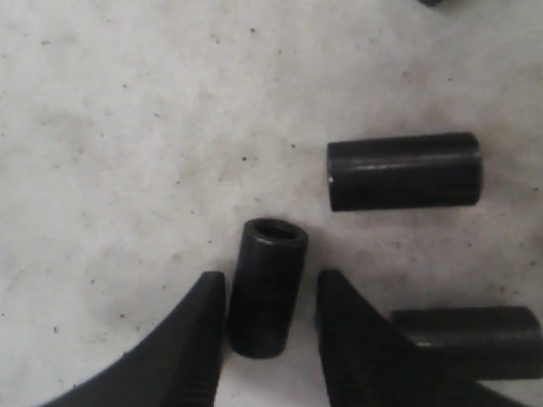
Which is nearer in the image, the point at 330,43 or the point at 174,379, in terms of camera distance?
the point at 174,379

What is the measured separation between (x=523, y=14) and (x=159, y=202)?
0.343 feet

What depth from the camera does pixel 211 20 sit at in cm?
10.7

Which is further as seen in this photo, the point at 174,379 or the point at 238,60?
the point at 238,60

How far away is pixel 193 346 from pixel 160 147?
0.059 metres

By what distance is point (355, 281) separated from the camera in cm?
11.9

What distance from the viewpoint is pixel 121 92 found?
4.53 inches

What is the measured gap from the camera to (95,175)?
0.122 m

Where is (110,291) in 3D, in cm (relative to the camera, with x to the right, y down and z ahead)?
(-5.1, 3.3, 13.0)

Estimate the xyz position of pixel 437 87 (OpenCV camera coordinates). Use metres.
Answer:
(0.041, -0.024, 0.104)

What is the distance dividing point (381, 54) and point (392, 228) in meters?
0.046

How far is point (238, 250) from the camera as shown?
0.121 m

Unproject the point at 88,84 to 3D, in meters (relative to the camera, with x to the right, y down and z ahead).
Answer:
(-0.051, -0.028, 0.116)

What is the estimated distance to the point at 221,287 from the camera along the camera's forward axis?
0.105 metres

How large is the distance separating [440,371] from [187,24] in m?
0.096

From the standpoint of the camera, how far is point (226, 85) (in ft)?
0.363

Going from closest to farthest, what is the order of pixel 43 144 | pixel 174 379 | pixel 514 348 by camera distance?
pixel 174 379 < pixel 514 348 < pixel 43 144

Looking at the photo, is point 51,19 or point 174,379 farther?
point 51,19

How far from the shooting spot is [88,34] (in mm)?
112

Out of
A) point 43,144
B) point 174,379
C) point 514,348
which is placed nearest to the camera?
point 174,379

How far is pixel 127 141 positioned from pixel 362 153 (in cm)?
6.6

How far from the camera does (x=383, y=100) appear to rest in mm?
106
